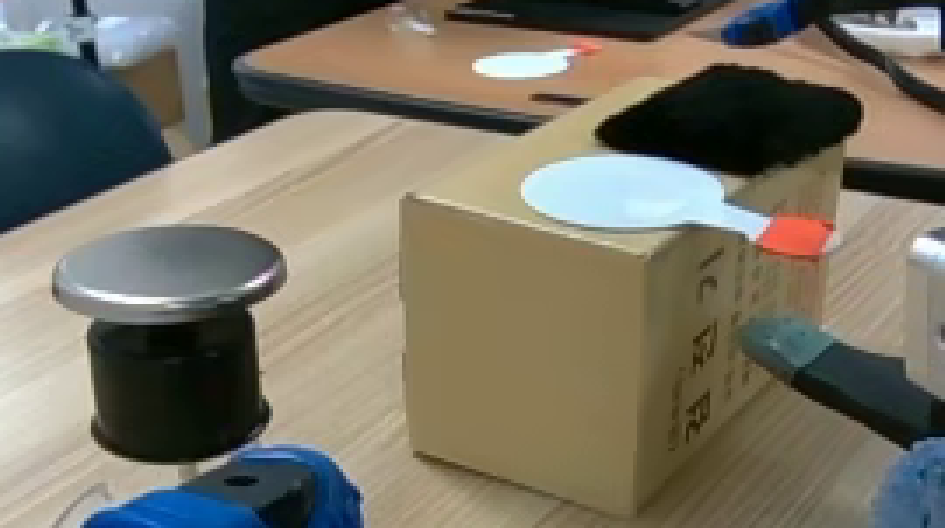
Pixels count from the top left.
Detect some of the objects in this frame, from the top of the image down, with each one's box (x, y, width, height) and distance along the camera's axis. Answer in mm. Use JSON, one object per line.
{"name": "white spoon", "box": [472, 49, 112, 31], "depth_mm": 1011}
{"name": "beige cardboard box", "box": [112, 49, 74, 80], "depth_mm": 2437}
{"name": "black brush", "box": [598, 63, 266, 115], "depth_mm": 519}
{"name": "beige cardboard box", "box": [399, 80, 445, 434], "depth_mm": 467}
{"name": "white spoon", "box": [522, 154, 311, 105], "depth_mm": 480}

